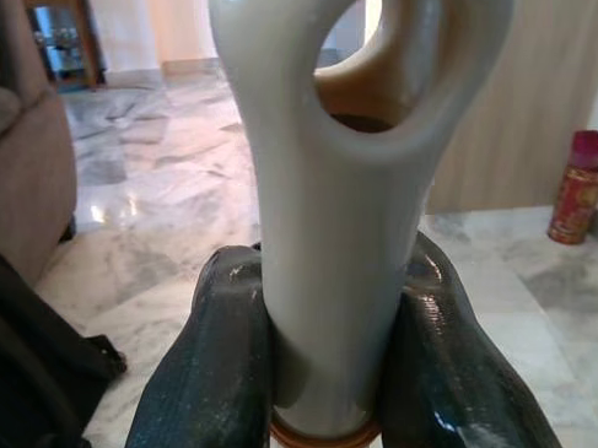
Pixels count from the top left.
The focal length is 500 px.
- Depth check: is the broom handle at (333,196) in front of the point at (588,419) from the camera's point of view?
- Yes
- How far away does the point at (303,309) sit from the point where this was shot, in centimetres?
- 6.9 centimetres
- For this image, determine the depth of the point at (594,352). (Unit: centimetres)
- 113.7 centimetres
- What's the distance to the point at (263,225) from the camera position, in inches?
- 2.7 inches
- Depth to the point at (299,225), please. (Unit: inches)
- 2.4 inches
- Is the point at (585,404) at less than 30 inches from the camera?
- No
